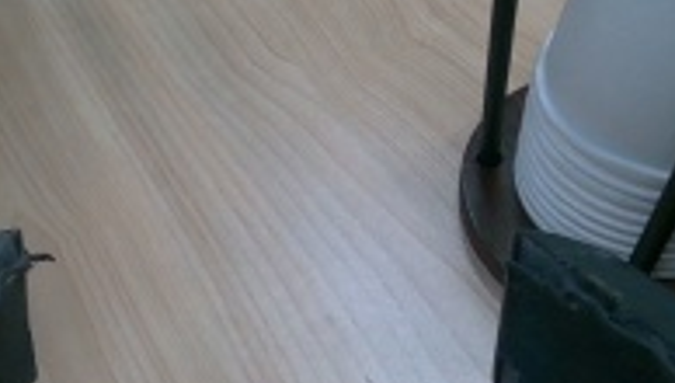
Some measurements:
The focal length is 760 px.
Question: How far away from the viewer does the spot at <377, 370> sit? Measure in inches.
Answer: The spot at <377, 370> sits about 9.4 in away.

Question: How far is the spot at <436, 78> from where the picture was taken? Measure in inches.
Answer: Depth: 12.3 in.

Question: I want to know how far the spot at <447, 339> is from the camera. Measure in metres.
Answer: 0.245 m or so.

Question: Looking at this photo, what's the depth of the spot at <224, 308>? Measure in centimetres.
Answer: It's 25.5 cm away.

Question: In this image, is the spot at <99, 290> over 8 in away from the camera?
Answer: yes

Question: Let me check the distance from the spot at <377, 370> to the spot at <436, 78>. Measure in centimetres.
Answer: About 12.7 cm apart.

